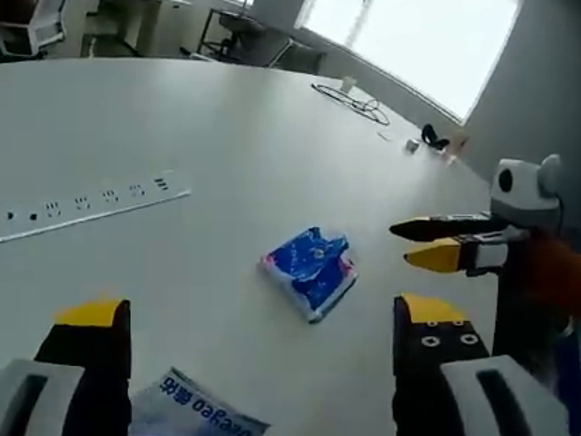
[request] Check whether the distance from the camera to the spot at [410, 108] is below 100 centimeters.
[reply] no
[request] Quick one: the spot at [47, 9] or the power strip seen at [93, 206], which is farther out from the camera? Answer in a sentence.
[reply] Of the pair the power strip seen at [93, 206] and the spot at [47, 9], the one farther out is the spot at [47, 9].
[request] Give me the range from the camera to the blue tissue pack seen at [306, 269]. (in centimetres) Answer in a sentence.
[reply] The blue tissue pack seen at [306, 269] appears at a camera distance of 37.4 centimeters.
[request] Depth of the spot at [503, 195] from the viewer (centimetres)? Answer in a sentence.
[reply] From the lens, the spot at [503, 195] is about 26.1 centimeters away.
[request] how far away is the spot at [386, 244] from the camera in this shot
(in centimetres) Answer in a sentence.
[reply] Measured from the camera, the spot at [386, 244] is 54.7 centimeters away.
